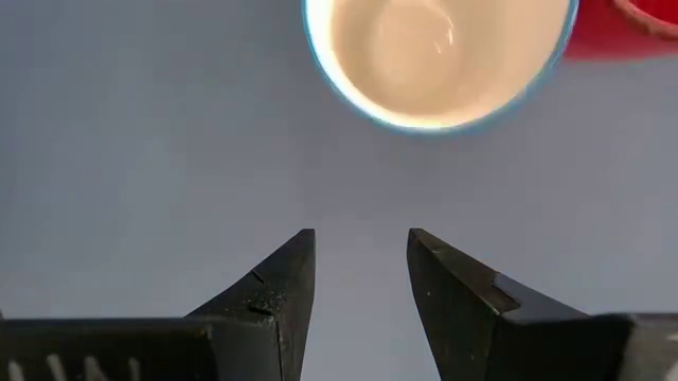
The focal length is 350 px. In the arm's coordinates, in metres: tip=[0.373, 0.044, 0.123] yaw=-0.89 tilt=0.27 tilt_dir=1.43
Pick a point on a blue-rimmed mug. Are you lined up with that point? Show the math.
Blue-rimmed mug: pixel (440, 53)
Where the gripper would land: (388, 190)
Error right in the picture ≈ 0.028 m
Error up in the picture ≈ 0.084 m
Picture right, in the arm's axes = (cos(yaw), sin(yaw)) = (cos(-0.89), sin(-0.89)) = (0.629, -0.777)
Picture up, in the arm's axes = (-sin(yaw), cos(yaw)) = (0.777, 0.629)
Move = error right · picture right + error up · picture up = 0.028 · (0.629, -0.777) + 0.084 · (0.777, 0.629) = (0.083, 0.031) m
Target = tip + move = (0.373, 0.044) + (0.083, 0.031) = (0.456, 0.075) m
Distance to move = √(0.083² + 0.031²) = 0.089 m
Lined up (within 0.02 m)? 0.089 ≥ 0.02, so no
